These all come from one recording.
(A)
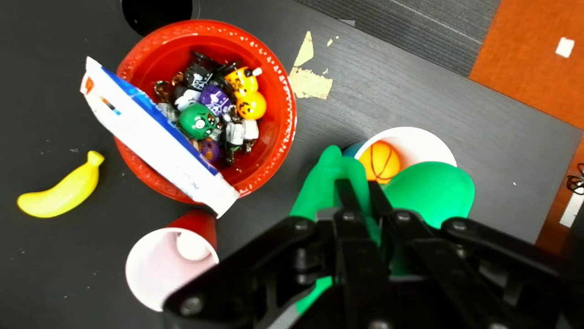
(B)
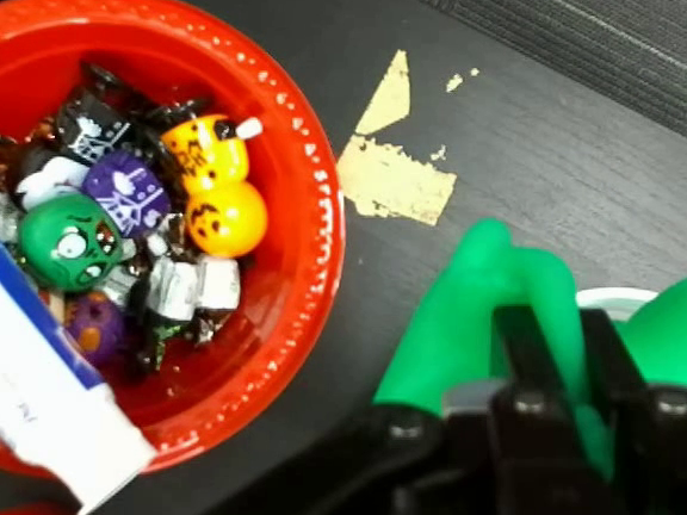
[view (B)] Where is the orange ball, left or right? Left
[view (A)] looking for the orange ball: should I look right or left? Right
